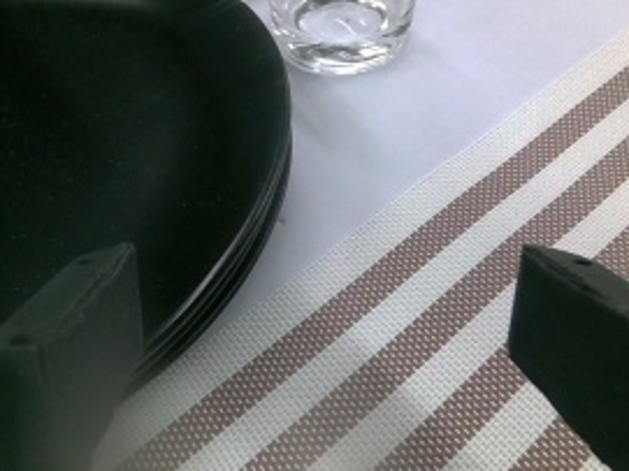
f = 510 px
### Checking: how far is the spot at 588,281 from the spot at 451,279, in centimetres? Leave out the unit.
8.7

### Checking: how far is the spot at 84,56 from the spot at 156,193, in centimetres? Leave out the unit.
8.1

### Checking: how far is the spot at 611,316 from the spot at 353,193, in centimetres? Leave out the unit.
12.1

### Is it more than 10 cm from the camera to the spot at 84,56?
yes

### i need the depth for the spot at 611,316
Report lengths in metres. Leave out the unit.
0.074

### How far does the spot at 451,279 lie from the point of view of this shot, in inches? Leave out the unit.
6.6

